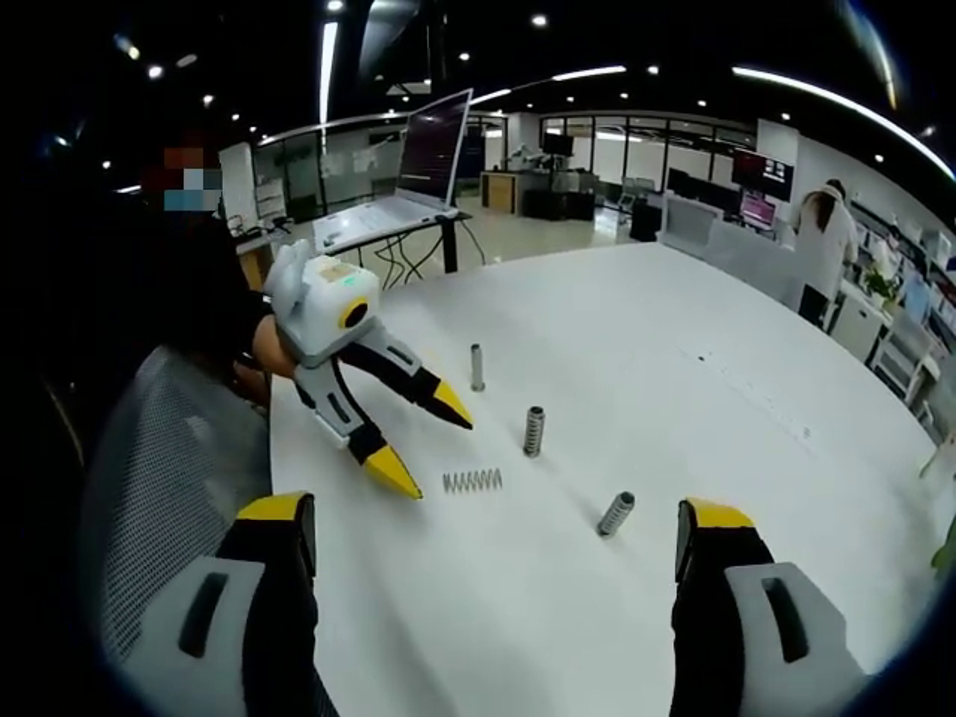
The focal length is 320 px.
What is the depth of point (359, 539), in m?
0.219
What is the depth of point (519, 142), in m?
5.288
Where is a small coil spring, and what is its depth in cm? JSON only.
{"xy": [463, 481], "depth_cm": 27.1}
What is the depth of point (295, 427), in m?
0.316
